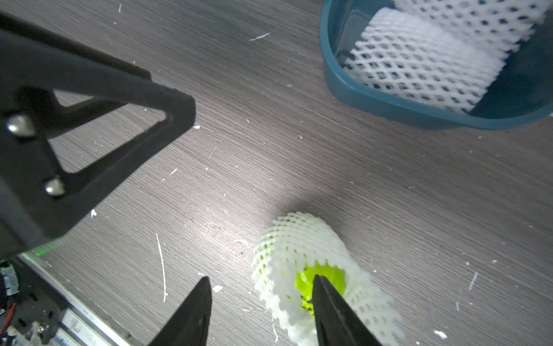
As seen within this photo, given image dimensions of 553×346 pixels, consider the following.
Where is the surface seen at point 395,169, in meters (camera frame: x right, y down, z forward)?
(0.127, -0.004, 0.190)

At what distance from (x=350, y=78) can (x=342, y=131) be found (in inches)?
2.70

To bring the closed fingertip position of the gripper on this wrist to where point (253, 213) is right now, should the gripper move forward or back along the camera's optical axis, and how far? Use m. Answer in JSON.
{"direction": "forward", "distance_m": 0.122}

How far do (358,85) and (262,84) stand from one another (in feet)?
0.363

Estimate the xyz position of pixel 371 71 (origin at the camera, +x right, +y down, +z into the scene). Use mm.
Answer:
(87, -79, 159)

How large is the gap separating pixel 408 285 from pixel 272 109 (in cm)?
21.4

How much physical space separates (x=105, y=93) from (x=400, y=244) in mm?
242

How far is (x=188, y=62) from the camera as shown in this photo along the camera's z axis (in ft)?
0.758

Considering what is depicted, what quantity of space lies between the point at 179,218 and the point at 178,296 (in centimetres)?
8.8

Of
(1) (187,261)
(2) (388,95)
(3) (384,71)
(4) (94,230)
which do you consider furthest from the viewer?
(4) (94,230)

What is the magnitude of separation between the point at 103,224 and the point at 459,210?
0.403m

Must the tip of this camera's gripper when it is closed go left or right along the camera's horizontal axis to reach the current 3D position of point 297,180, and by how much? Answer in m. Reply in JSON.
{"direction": "right", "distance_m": 0.033}

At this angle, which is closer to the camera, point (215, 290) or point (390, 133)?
point (390, 133)

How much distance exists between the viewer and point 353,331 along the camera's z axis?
0.061 m

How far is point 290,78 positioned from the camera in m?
0.209

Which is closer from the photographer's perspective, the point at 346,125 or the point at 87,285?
the point at 346,125

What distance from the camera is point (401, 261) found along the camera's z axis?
0.622 ft

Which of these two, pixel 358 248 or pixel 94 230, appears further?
pixel 94 230

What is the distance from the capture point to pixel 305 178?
20.6 centimetres

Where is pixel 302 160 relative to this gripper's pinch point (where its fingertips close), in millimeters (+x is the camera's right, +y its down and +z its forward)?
(38, -65, 112)

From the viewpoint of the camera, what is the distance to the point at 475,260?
178 mm

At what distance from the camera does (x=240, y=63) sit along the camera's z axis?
219mm

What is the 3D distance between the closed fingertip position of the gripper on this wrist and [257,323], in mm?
162

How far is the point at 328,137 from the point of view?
0.202 meters

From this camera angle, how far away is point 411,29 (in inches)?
6.07

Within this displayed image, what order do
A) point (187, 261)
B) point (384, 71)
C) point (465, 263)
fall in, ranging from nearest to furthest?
point (384, 71)
point (465, 263)
point (187, 261)

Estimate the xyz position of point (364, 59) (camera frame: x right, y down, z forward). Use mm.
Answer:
(81, -89, 159)
